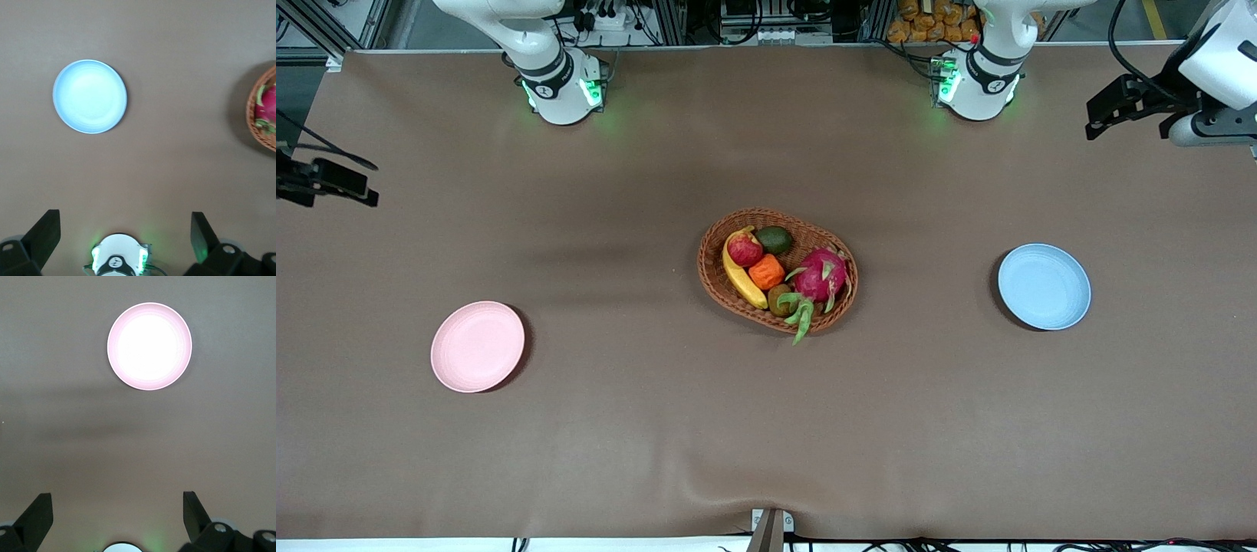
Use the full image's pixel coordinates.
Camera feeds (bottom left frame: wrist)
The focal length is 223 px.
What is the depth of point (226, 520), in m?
0.651
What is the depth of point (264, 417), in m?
0.568
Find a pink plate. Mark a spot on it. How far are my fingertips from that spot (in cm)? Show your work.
Where the fingertips would meet: pixel (118, 496), depth ≈ 16.4 cm
Pink plate: pixel (150, 346), depth ≈ 53.0 cm
Ahead = object depth - fingertip depth = 53.0 - 16.4 = 36.6 cm
Right of the fingertips ≈ 5.3 cm
Down from the fingertips ≈ -22.3 cm
Distance = √(ahead² + right² + down²) = √(36.6² + 5.3² + (-22.3)²) = 43.2 cm
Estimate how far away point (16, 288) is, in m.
0.516
